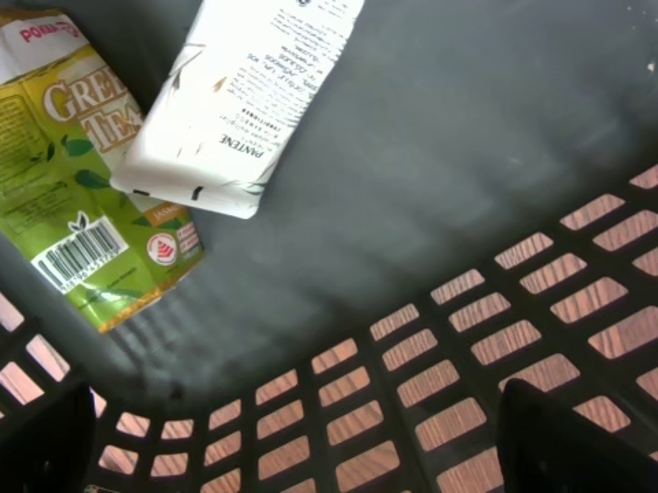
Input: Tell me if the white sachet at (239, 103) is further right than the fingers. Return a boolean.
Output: false
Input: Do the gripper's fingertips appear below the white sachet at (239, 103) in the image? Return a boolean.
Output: True.
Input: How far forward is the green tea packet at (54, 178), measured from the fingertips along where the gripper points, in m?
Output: 0.110 metres from the fingertips.
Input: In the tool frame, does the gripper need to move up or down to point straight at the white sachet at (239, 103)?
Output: You'd move up.
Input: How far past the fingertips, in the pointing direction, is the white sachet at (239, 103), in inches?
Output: About 4.4 inches, forward only.
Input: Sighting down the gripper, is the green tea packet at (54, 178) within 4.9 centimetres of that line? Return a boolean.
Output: false
